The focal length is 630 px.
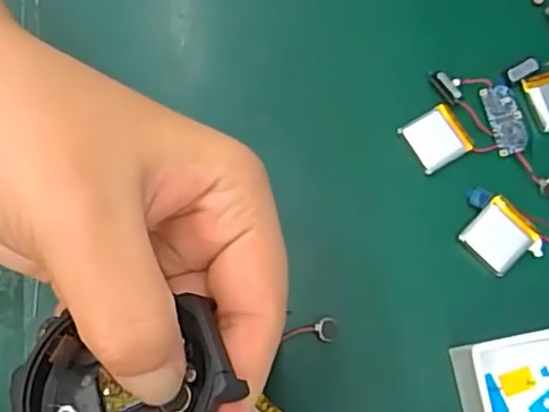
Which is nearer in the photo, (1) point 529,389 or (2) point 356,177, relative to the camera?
(1) point 529,389

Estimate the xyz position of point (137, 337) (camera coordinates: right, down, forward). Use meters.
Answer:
(-0.028, 0.027, 0.127)

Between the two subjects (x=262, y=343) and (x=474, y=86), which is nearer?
(x=262, y=343)

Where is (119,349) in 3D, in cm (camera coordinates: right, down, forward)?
(-3.2, 2.9, 12.7)

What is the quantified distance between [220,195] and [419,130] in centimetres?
11.5

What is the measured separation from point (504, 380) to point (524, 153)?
0.287 feet

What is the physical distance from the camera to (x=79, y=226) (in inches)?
5.08

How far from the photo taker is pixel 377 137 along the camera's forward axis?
0.250m

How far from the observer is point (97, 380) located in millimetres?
155

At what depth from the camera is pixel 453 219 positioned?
244 millimetres

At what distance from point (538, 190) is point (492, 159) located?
0.067 ft

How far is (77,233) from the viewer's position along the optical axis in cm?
12.9

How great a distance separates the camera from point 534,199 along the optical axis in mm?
245

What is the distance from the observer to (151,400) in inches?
5.68

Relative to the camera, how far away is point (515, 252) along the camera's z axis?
0.773 ft

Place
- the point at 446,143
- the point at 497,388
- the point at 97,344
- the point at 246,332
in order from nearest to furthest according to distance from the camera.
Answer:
the point at 97,344
the point at 246,332
the point at 497,388
the point at 446,143

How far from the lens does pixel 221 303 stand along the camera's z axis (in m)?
0.159

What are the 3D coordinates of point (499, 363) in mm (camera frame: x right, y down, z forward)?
(80, 56, 226)

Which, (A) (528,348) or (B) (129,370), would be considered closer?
(B) (129,370)

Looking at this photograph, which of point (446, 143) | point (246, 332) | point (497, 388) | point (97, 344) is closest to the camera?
point (97, 344)

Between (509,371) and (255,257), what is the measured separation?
119 mm

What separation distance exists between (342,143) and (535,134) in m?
0.076
